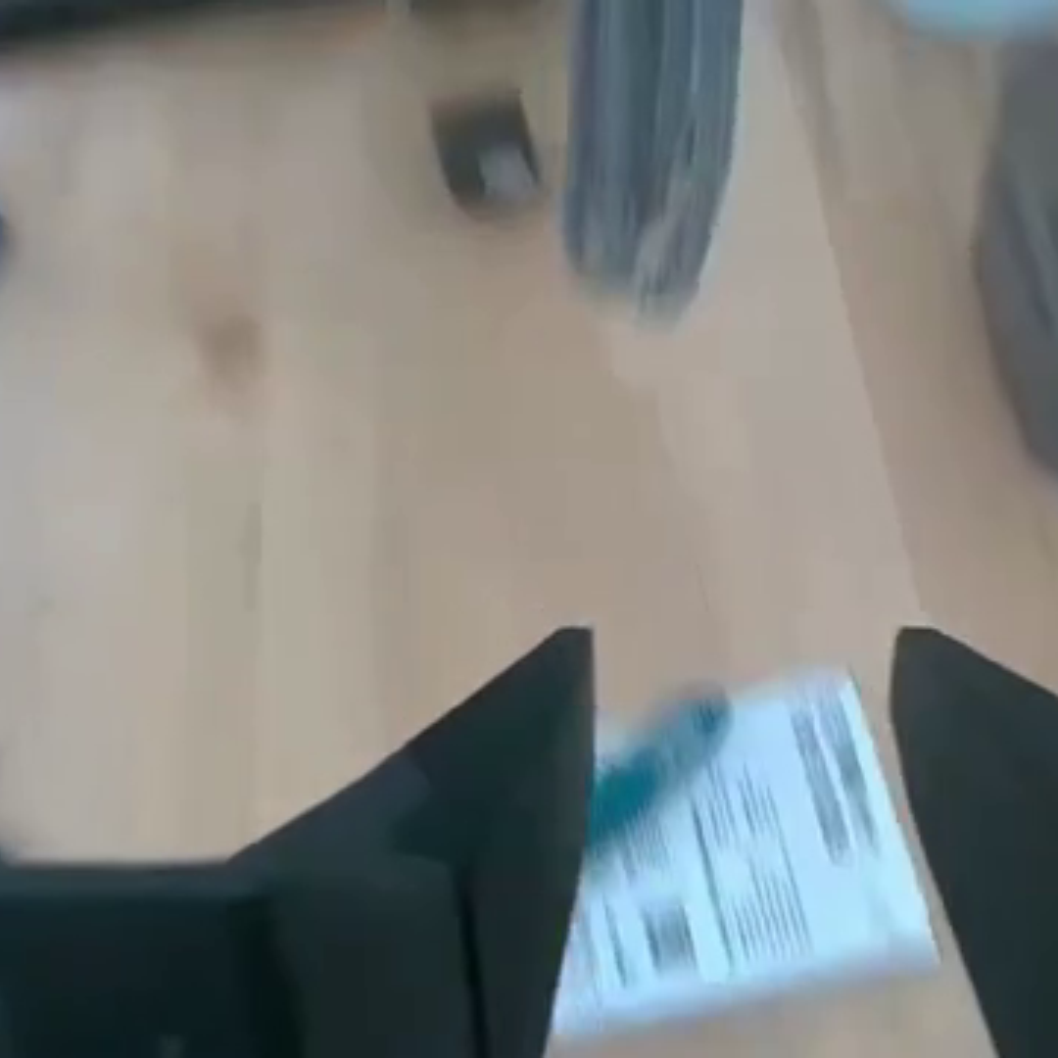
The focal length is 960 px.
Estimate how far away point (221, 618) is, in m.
0.349
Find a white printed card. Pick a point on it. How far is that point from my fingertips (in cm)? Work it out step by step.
Where the fingertips would meet: at (729, 688), depth ≈ 10.9 cm
White printed card: at (771, 853), depth ≈ 28.6 cm
Ahead = object depth - fingertip depth = 28.6 - 10.9 = 17.7 cm
Right of the fingertips ≈ 3.0 cm
Down from the fingertips ≈ 8.0 cm
Straight-line distance = √(ahead² + right² + down²) = √(17.7² + 3.0² + 8.0²) = 19.7 cm
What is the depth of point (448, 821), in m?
0.065
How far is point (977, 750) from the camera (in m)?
0.082
